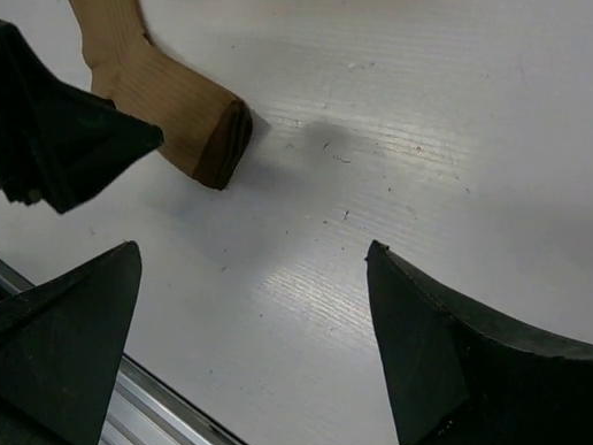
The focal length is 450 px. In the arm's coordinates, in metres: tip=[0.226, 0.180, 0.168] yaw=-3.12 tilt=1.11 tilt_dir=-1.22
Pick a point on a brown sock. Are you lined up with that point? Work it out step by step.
Brown sock: at (203, 121)
Going straight down, the gripper lands at: (402, 258)
Gap right in the picture: about -0.154 m
Gap up in the picture: about 0.111 m
Picture right, in the arm's axes = (cos(yaw), sin(yaw)) = (cos(-3.12), sin(-3.12)) = (-1.000, -0.022)
Picture up, in the arm's axes = (-sin(yaw), cos(yaw)) = (0.022, -1.000)
Move = gap right * picture right + gap up * picture up = -0.154 * (-1.000, -0.022) + 0.111 * (0.022, -1.000) = (0.156, -0.108) m
Goal = tip + move = (0.226, 0.180) + (0.156, -0.108) = (0.382, 0.072) m
Length of the move = sqrt(0.156^2 + (-0.108)^2) = 0.190 m
Lined up (within 0.02 m)? 0.190 >= 0.02, so no
